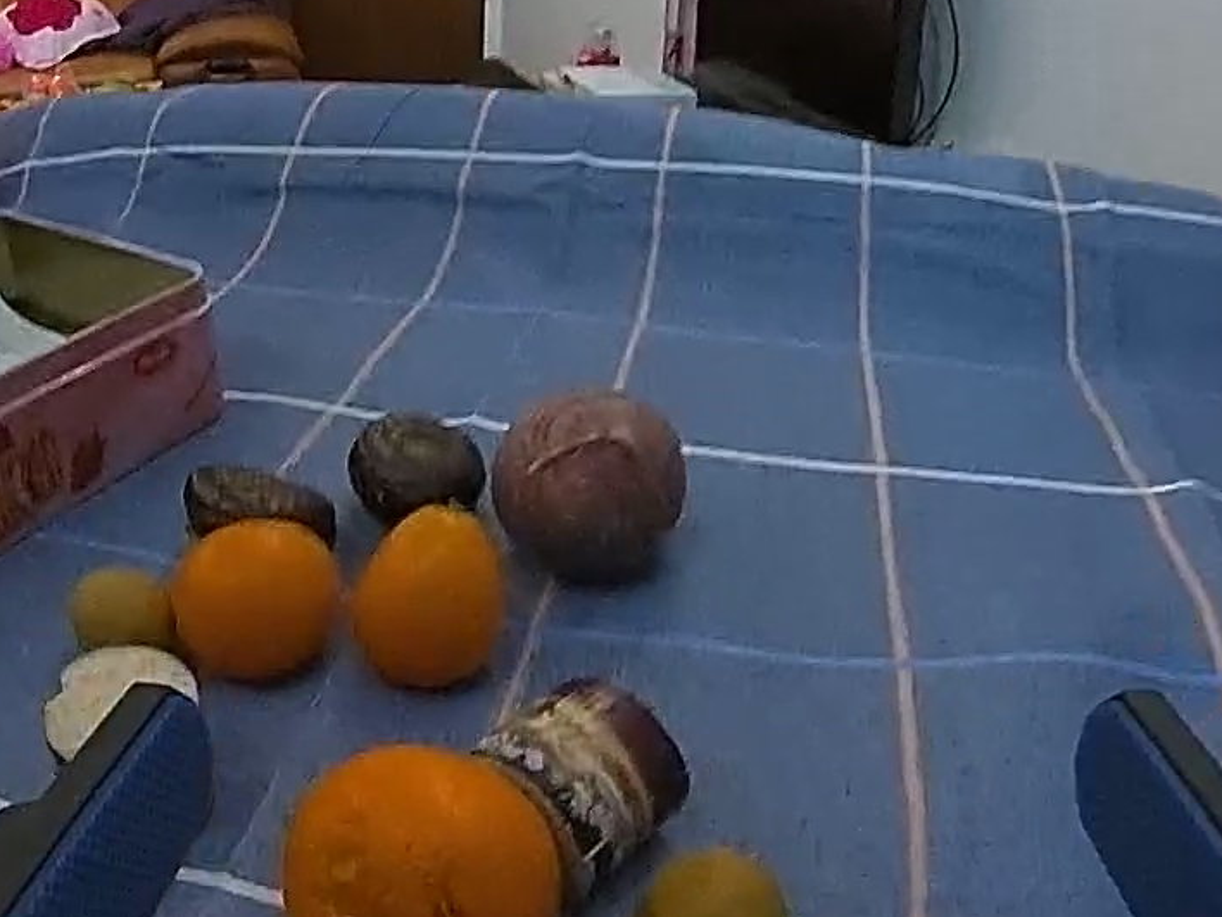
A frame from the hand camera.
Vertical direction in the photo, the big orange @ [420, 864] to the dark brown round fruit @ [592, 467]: up.
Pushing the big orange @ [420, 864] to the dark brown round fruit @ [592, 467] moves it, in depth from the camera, farther
